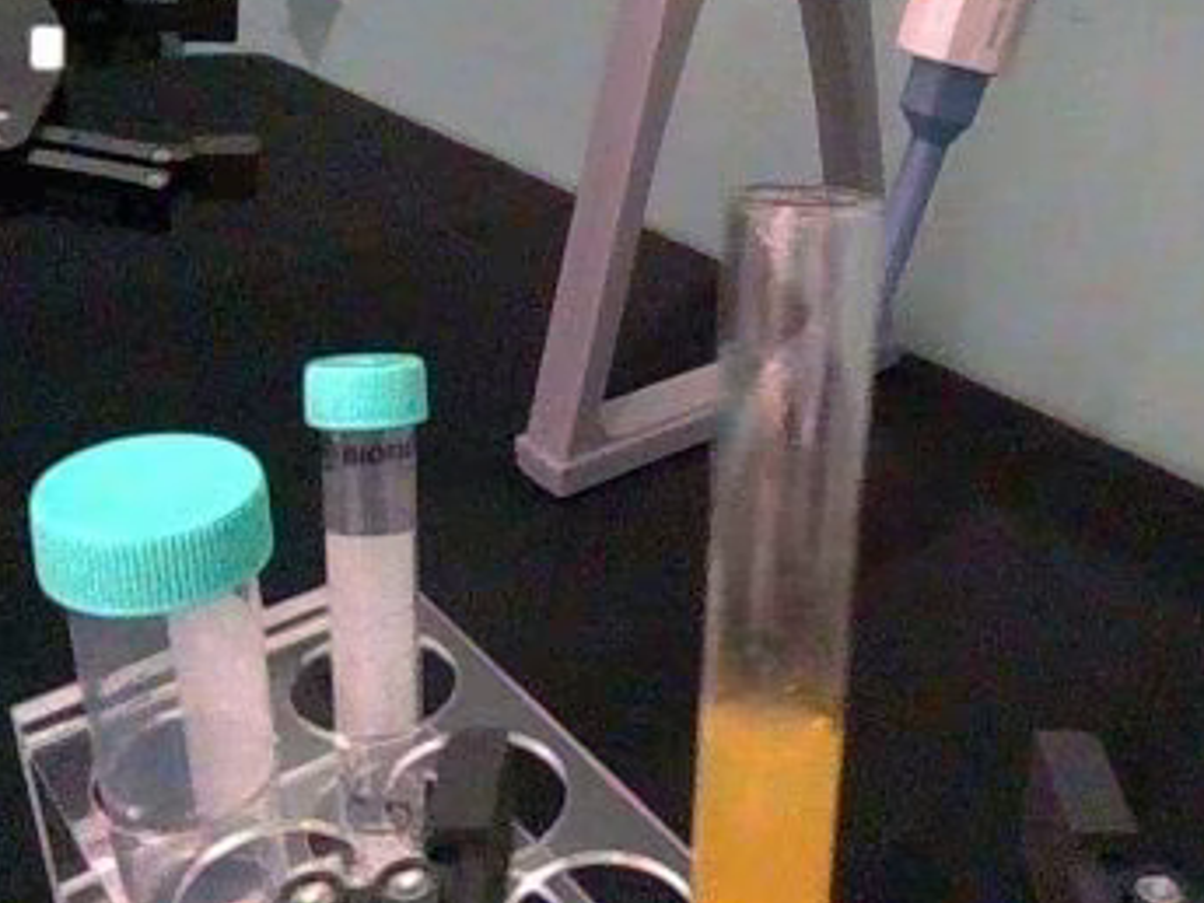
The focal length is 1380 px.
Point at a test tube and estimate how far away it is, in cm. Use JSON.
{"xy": [362, 400], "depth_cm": 24.1}
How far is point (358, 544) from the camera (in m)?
0.245
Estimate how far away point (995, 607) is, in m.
0.401
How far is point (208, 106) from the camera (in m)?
0.800
